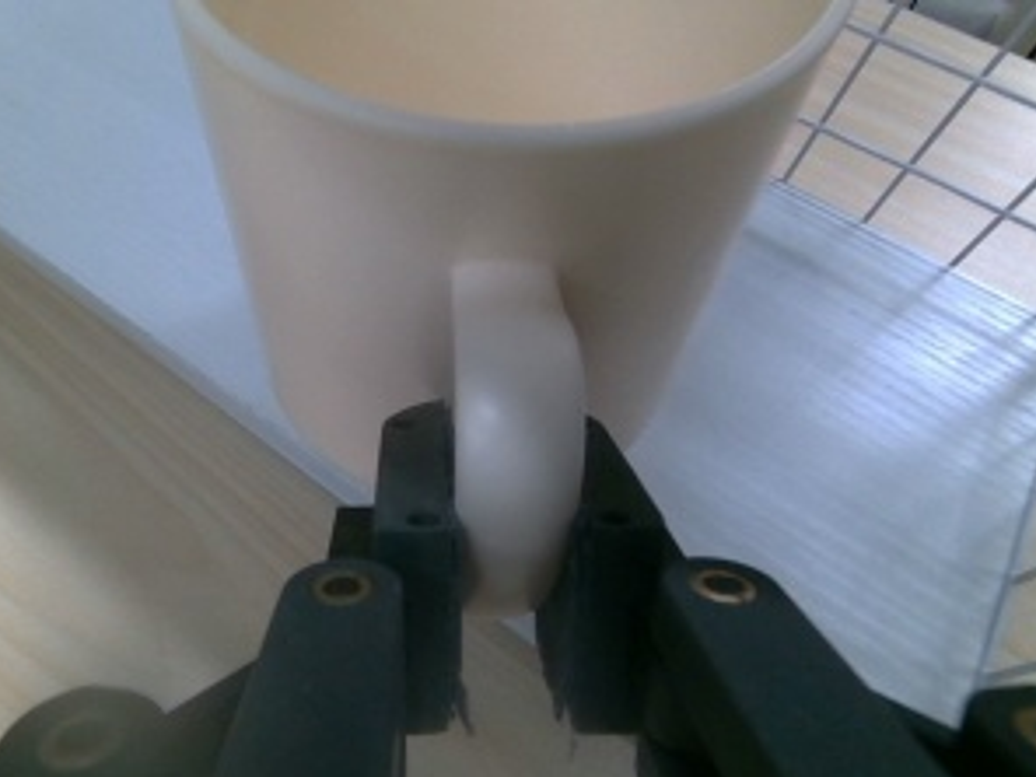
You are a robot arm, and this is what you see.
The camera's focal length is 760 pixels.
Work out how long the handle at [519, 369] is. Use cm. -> roughly 3.8 cm
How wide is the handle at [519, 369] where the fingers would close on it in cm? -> roughly 1.2 cm
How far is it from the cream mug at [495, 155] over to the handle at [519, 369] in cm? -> roughly 2.0 cm
